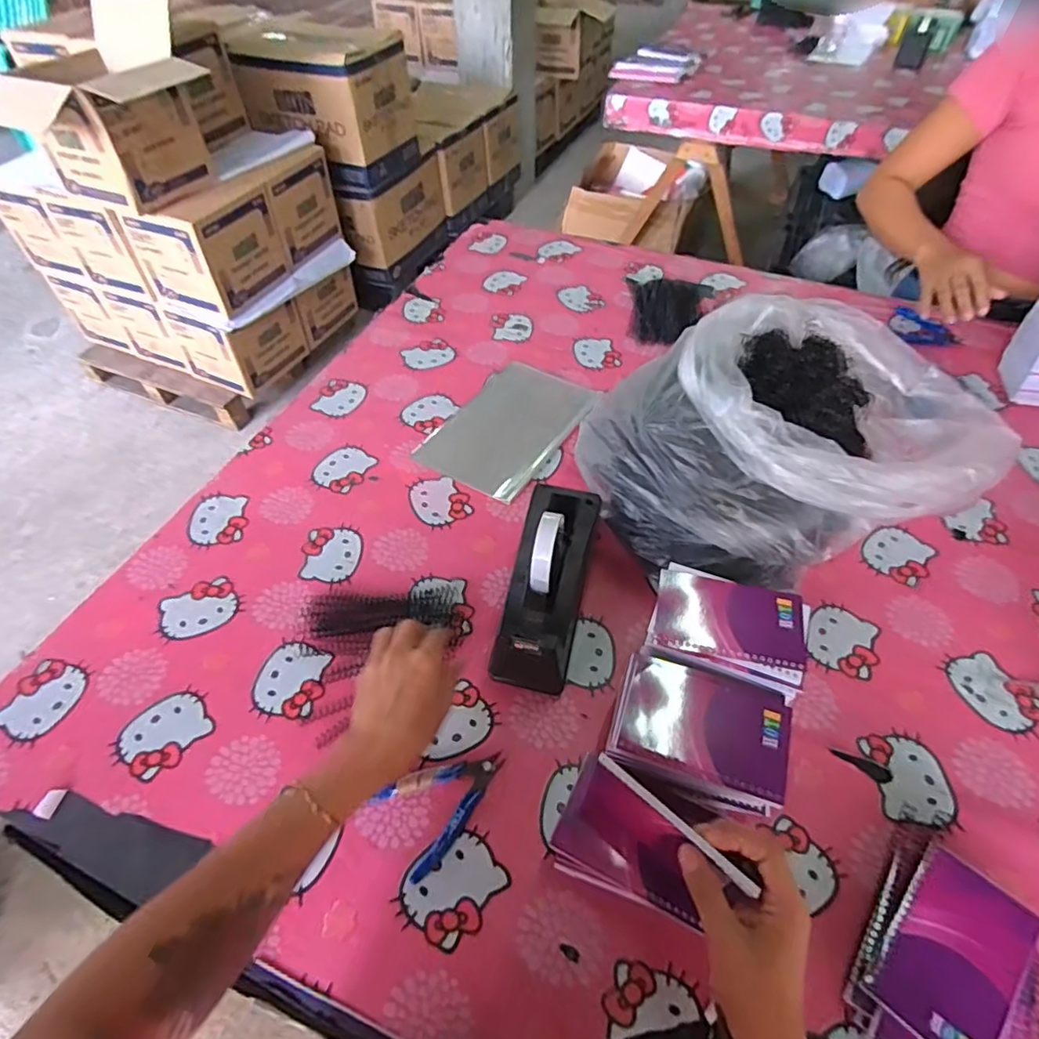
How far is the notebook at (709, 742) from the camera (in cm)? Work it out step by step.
Edge pixels: (615, 706), (788, 759)
Real size parallel to the image plane ≈ 14.8 cm
Size in pixels = √((788 - 615)² + (759 - 706)²) = 181 px
Focal length ≈ 600 px
Depth = focal length × real size / size in pixels = 600 × 14.8 / 181 = 49.1 cm
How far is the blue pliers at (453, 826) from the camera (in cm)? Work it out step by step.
Edge pixels: (497, 755), (412, 882)
Real size parallel to the image plane ≈ 13.9 cm
Size in pixels = √((497 - 412)² + (882 - 755)²) = 153 px
Depth = focal length × real size / size in pixels = 600 × 13.9 / 153 = 54.5 cm
